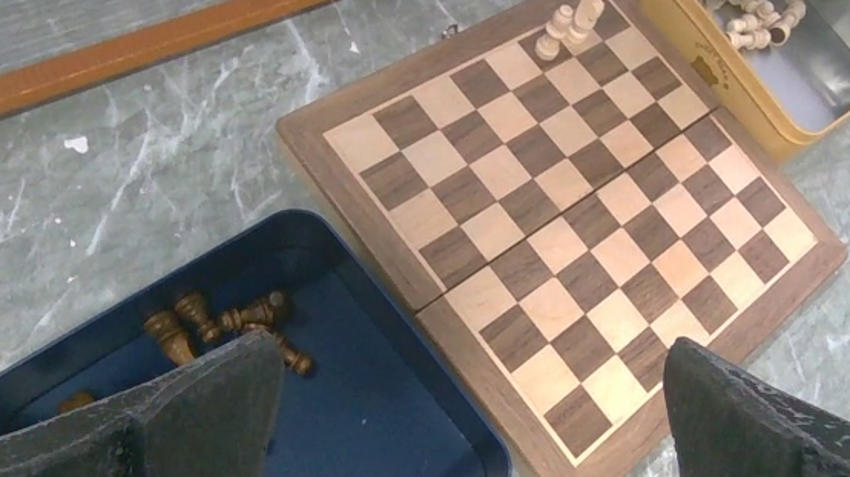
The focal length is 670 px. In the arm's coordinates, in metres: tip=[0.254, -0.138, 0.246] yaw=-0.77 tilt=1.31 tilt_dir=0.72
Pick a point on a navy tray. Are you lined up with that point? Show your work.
Navy tray: at (387, 467)
Going straight down, the gripper lands at: (367, 467)
Gap right in the image ≈ 0.011 m
Gap up in the image ≈ 0.001 m
Image right, in the arm's axes = (cos(yaw), sin(yaw)) = (cos(-0.77), sin(-0.77)) = (0.718, -0.696)
Image up, in the arm's axes = (-sin(yaw), cos(yaw)) = (0.696, 0.718)
Move = gap right × image right + gap up × image up = 0.011 × (0.718, -0.696) + 0.001 × (0.696, 0.718) = (0.009, -0.007) m
Target = tip + move = (0.254, -0.138) + (0.009, -0.007) = (0.263, -0.145) m
Length of the move = √(0.009² + (-0.007)²) = 0.011 m
Lined up (within 0.02 m)? 0.011 < 0.02, so yes
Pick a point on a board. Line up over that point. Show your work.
Board: at (577, 218)
Going straight down, the gripper lands at: (367, 467)
Gap right in the image ≈ 0.118 m
Gap up in the image ≈ 0.155 m
Image right, in the arm's axes = (cos(yaw), sin(yaw)) = (cos(-0.77), sin(-0.77)) = (0.718, -0.696)
Image up, in the arm's axes = (-sin(yaw), cos(yaw)) = (0.696, 0.718)
Move = gap right × image right + gap up × image up = 0.118 × (0.718, -0.696) + 0.155 × (0.696, 0.718) = (0.193, 0.029) m
Target = tip + move = (0.254, -0.138) + (0.193, 0.029) = (0.447, -0.109) m
Length of the move = √(0.193² + 0.029²) = 0.195 m
Lined up already (within 0.02 m)? 0.195 ≥ 0.02, so no
